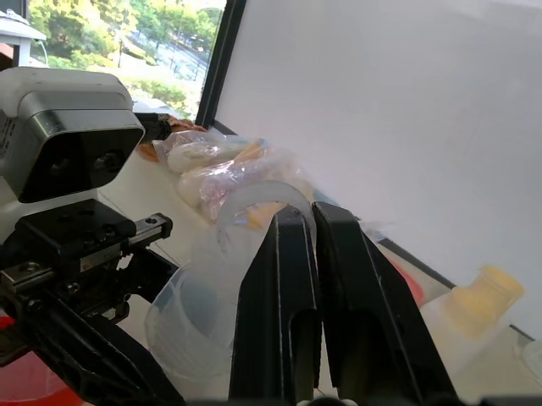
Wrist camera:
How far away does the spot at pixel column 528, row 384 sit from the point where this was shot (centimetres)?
From where the picture was taken, the spot at pixel column 528, row 384 is about 42.7cm away.
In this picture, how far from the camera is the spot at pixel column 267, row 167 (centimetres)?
Relative to the camera, the spot at pixel column 267, row 167 sits at a depth of 59.7cm.
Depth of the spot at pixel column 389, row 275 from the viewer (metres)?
Relative to the camera, the spot at pixel column 389, row 275 sits at a depth of 0.067m.
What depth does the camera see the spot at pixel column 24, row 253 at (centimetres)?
The estimated depth of the spot at pixel column 24, row 253 from the camera is 13.4cm.
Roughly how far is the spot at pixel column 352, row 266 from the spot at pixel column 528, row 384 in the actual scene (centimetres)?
Going straight from the spot at pixel column 352, row 266 to the spot at pixel column 528, row 384 covers 53.5cm.
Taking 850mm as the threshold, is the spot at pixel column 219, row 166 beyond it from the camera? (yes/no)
no
